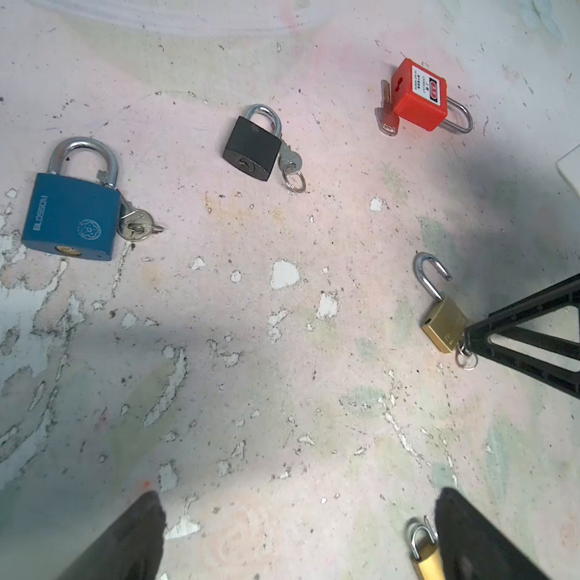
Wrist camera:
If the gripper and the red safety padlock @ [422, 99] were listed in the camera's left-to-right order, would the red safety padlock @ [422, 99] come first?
no
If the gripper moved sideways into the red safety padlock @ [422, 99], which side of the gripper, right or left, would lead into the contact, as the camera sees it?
right
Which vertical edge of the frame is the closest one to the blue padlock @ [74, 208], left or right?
left
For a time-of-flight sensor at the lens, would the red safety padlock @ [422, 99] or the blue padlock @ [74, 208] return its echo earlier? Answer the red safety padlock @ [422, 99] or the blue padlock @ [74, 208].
the blue padlock
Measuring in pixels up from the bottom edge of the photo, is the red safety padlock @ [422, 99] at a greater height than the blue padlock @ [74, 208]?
yes
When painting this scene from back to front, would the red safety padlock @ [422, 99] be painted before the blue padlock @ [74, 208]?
yes
